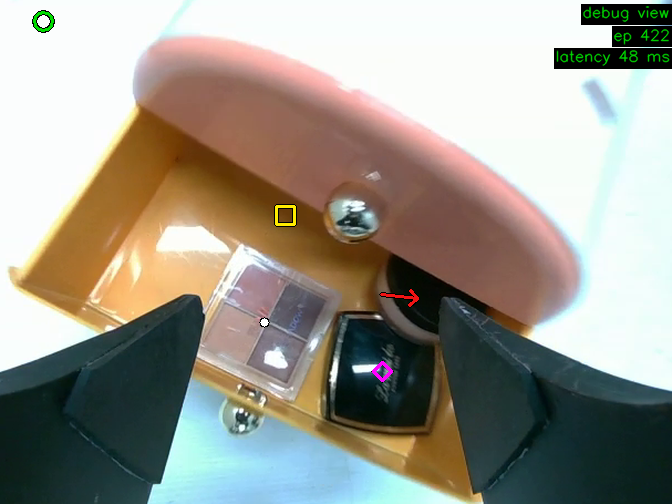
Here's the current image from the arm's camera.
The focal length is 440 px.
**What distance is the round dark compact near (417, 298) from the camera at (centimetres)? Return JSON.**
{"result_cm": 23.2}

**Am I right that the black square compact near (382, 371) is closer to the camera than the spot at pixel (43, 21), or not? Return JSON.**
{"result": true}

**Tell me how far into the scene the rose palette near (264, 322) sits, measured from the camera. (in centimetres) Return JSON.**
{"result_cm": 25.1}

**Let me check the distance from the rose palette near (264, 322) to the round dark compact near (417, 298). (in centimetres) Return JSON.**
{"result_cm": 8.9}

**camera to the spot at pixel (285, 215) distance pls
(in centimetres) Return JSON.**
{"result_cm": 26.9}

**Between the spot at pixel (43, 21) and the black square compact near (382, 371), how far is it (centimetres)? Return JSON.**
{"result_cm": 40.0}

